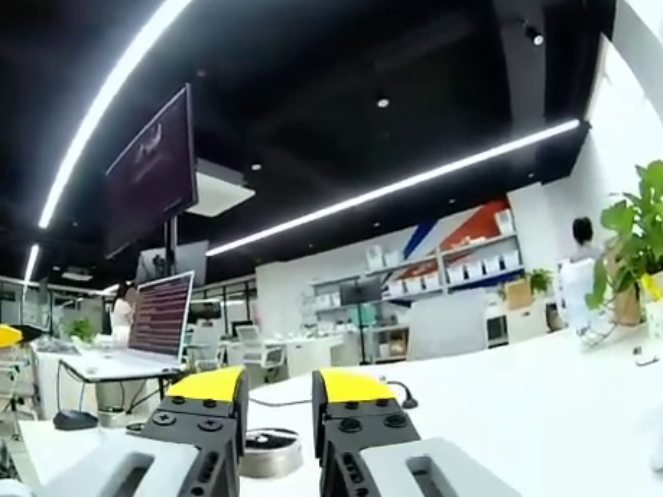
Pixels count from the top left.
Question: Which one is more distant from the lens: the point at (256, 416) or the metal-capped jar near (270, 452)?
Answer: point at (256, 416)

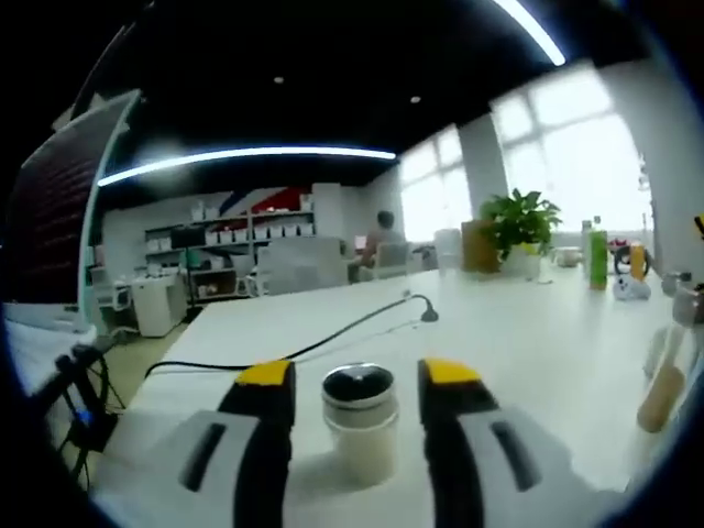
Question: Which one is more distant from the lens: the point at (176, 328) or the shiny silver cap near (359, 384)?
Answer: point at (176, 328)

